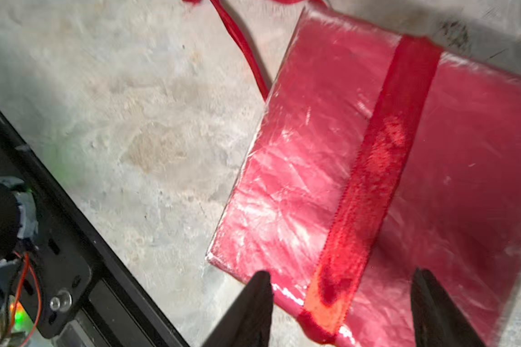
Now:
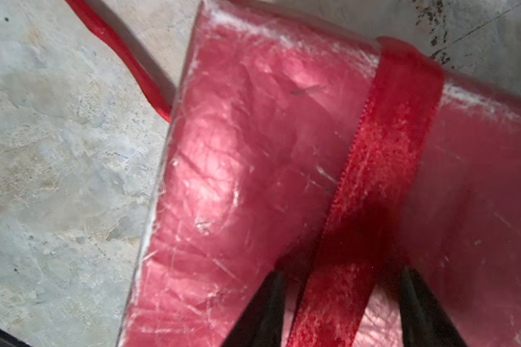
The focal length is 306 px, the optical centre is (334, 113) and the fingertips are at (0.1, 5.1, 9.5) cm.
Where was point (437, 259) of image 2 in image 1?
[441, 177]
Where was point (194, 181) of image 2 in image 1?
[283, 112]
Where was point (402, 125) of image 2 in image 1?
[414, 76]
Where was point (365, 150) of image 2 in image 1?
[389, 91]
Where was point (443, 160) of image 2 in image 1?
[443, 101]
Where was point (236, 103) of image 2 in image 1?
[315, 60]
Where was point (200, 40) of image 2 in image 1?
[301, 25]
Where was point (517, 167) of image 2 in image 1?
[497, 108]
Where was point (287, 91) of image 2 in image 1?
[345, 54]
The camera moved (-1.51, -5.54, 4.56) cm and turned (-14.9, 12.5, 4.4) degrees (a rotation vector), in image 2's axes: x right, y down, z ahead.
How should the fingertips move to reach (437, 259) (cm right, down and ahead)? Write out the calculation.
In image 1: (441, 177)
Lens distortion: small
With the camera's turn undone = (441, 177) rotated by (14.9, -12.5, -4.4) degrees = (370, 90)
Shift in y = 90 - 259 = -169 px
Pixels from centre = 90 - 113 = -23 px
Depth = (focal length * move down - pixels from centre * move ahead) / shift = (306 * (-5.54) - (-23) * 4.56) / (-169) = (-1695.24 - (-104.88)) / (-169) = -1590.36 / (-169) = 9.4 cm
Right of the camera ~ 3.2 cm
Down from the camera ~ 4.2 cm
From the fingertips = (right, down, depth) - fingertips = (3.2, 4.2, 9.4) - (0.1, 5.1, 9.5) = (3.1, -0.9, -0.1) cm
Between the fingers? maybe
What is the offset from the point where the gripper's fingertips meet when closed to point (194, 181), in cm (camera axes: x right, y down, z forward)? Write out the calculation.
In image 1: (283, 112)
Lens distortion: small
With the camera's turn undone = (283, 112) rotated by (14.9, -12.5, -4.4) degrees = (204, 35)
Shift in y = 35 - 181 = -146 px
Pixels from centre = 35 - 113 = -78 px
Depth = (focal length * move down - pixels from centre * move ahead) / shift = (306 * (-5.54) - (-78) * 4.56) / (-146) = (-1695.24 - (-355.68)) / (-146) = -1339.56 / (-146) = 9.2 cm
Right of the camera = (x - centre x) * depth / focal length = (194 - 334) * 9.2 / 306 = -4.2 cm
Down from the camera = (y - centre y) * depth / focal length = (181 - 113) * 9.2 / 306 = 2.0 cm
From the fingertips = (right, down, depth) - fingertips = (-4.2, 2.0, 9.2) - (0.1, 5.1, 9.5) = (-4.3, -3.1, -0.3) cm
Between the fingers? no
